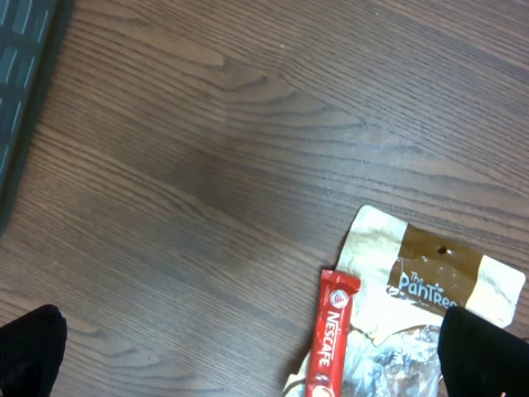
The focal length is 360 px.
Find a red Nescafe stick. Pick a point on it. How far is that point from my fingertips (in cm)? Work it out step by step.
Where the fingertips would meet: pixel (245, 325), depth ≈ 9.5 cm
Red Nescafe stick: pixel (338, 282), depth ≈ 30.9 cm
Ahead = object depth − fingertip depth = 30.9 − 9.5 = 21.4 cm
Right of the fingertips ≈ 7.9 cm
Down from the fingertips ≈ 3.8 cm
Straight-line distance = √(ahead² + right² + down²) = √(21.4² + 7.9² + 3.8²) = 23.1 cm
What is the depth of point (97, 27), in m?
0.311
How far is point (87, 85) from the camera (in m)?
0.318
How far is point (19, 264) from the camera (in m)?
0.345
